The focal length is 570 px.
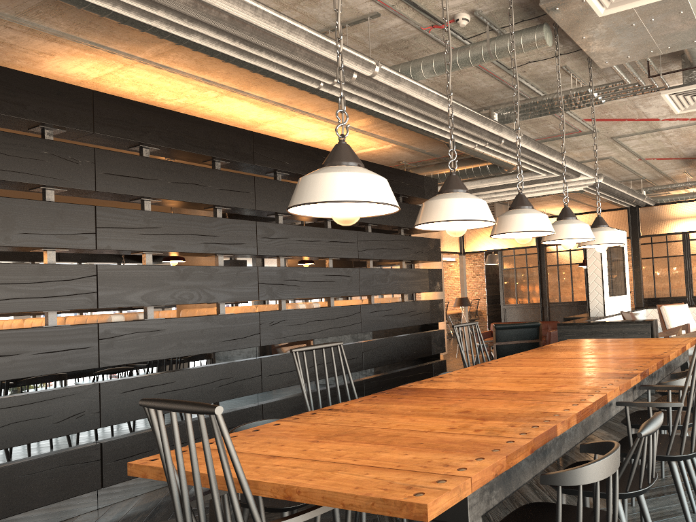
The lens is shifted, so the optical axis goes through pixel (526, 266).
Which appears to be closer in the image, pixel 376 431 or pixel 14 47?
pixel 376 431

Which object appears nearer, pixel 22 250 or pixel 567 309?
pixel 22 250

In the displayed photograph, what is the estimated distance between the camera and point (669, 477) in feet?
11.9

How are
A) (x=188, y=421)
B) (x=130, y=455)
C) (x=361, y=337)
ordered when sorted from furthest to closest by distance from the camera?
(x=361, y=337) → (x=130, y=455) → (x=188, y=421)

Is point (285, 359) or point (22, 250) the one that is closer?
point (22, 250)

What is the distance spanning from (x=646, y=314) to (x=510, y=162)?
4418 millimetres

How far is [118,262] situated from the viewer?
916 cm

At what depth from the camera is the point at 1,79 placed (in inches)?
130

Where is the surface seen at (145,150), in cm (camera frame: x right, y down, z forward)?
(-280, -85, 414)

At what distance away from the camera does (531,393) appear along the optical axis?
257 cm

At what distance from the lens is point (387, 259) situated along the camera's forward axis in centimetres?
630

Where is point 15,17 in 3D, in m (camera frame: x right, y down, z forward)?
(-3.13, -1.52, 3.46)

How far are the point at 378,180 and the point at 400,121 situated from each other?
3377 millimetres

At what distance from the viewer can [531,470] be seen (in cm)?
185

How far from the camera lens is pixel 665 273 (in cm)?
1158

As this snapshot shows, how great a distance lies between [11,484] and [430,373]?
405 centimetres

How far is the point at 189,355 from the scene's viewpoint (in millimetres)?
4213

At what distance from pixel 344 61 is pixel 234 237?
2009 millimetres

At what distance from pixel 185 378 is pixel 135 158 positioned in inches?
63.3

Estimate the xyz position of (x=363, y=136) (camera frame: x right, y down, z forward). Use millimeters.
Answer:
(-1872, -1477, 6436)

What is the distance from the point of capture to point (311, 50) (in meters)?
3.26

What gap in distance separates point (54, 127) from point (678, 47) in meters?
4.09

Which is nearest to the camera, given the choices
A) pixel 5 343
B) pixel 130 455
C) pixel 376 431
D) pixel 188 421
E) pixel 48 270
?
pixel 188 421
